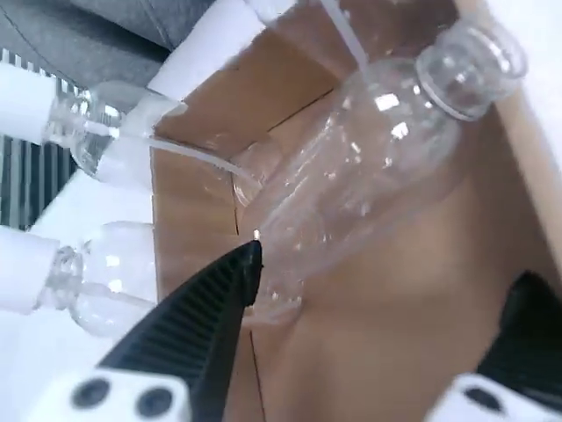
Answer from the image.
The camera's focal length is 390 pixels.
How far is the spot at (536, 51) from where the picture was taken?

13.8 centimetres

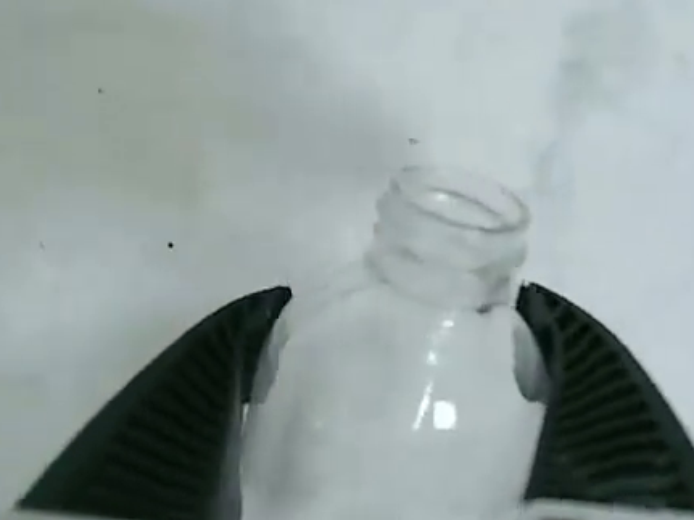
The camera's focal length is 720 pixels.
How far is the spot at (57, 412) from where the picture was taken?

16.7 centimetres

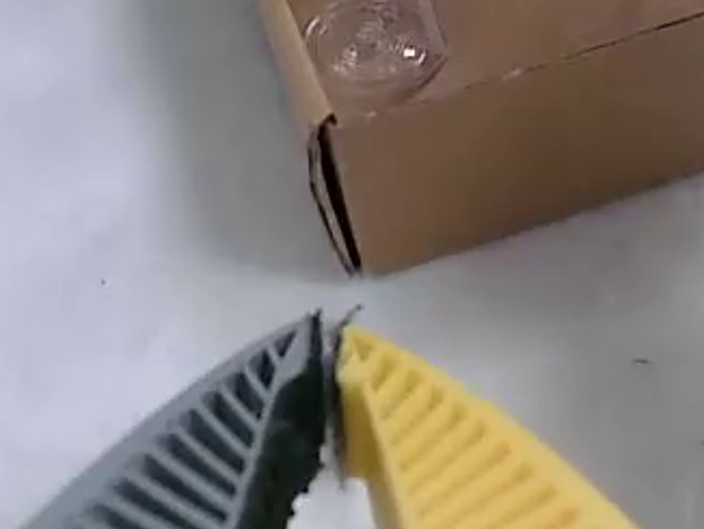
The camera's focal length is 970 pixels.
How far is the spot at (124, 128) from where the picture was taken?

30.6 centimetres

